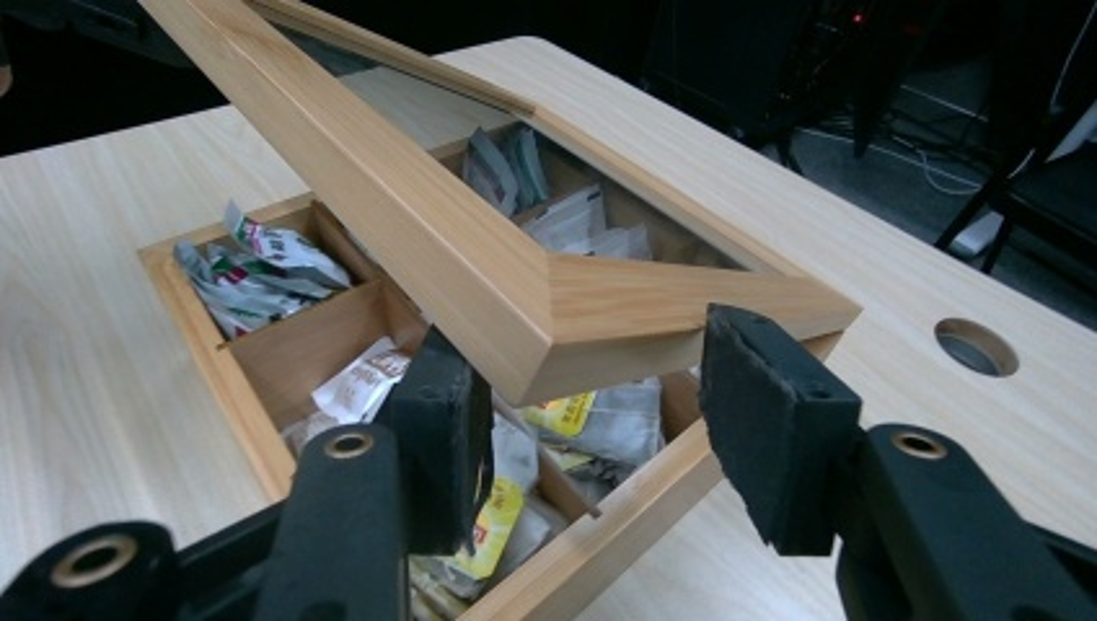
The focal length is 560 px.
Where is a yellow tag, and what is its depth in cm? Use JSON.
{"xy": [498, 518], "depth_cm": 18.5}
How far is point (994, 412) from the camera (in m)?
0.32
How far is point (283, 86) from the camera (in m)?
0.13
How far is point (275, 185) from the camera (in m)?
0.42
